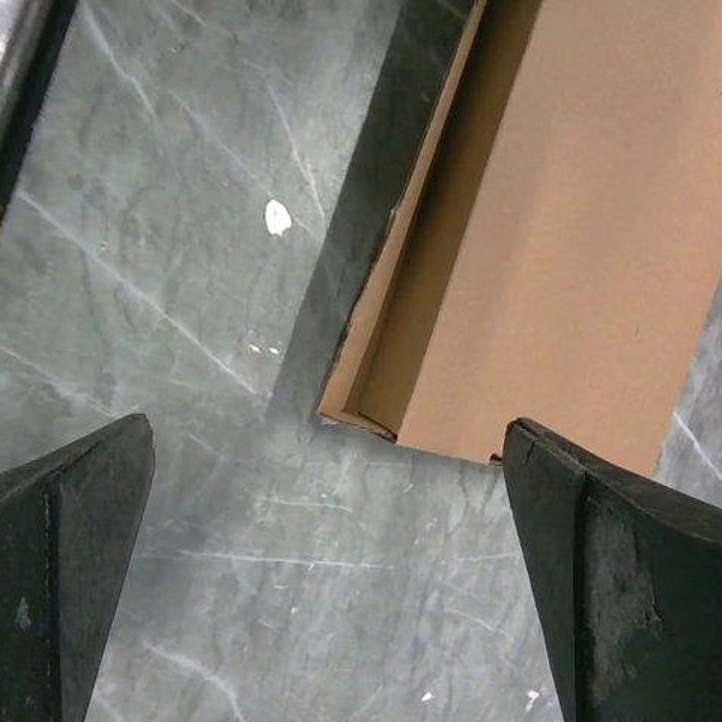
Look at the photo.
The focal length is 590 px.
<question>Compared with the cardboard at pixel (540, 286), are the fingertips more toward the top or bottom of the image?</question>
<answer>The fingertips are closer to the bottom edge than the cardboard at pixel (540, 286).</answer>
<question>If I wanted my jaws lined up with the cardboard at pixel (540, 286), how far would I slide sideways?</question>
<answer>About 2.7 inches right.</answer>
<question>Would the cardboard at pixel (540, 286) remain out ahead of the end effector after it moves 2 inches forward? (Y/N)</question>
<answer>Y.</answer>
